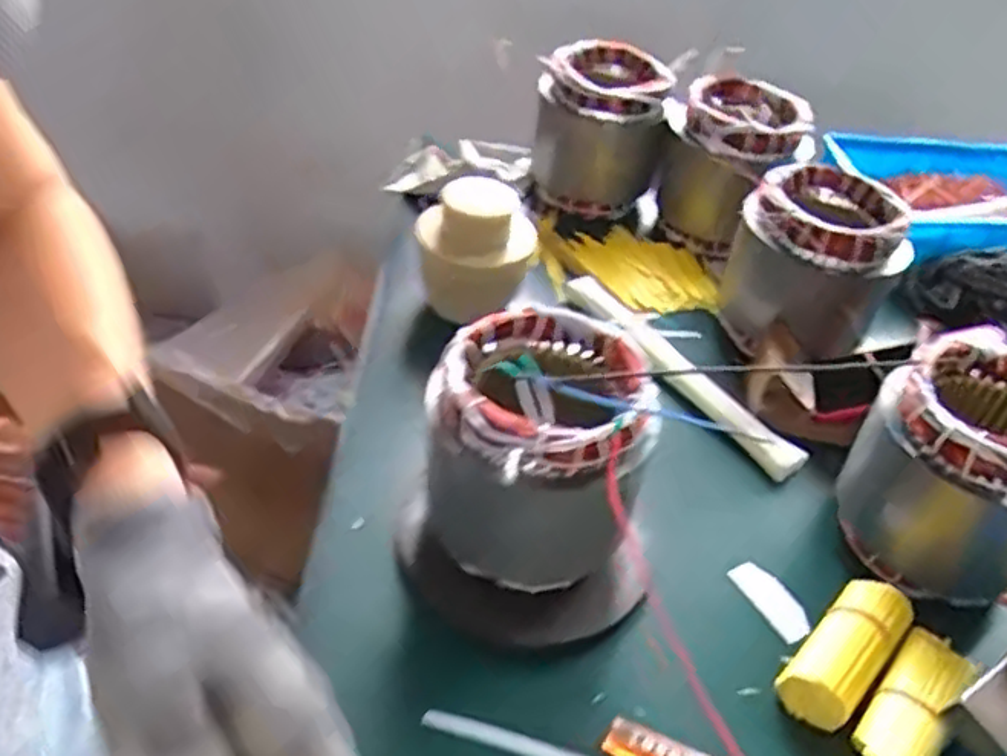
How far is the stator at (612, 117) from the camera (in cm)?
100.9
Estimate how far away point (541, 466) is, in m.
0.55
